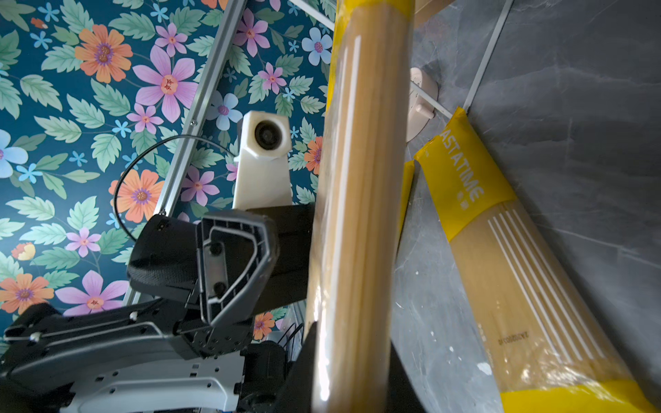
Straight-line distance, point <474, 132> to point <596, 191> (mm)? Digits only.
133
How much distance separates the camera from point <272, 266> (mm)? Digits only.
104
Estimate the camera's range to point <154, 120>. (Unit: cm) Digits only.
53.3
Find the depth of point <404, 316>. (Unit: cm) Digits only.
31.2
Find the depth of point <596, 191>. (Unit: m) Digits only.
0.182
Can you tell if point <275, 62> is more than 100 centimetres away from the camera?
No
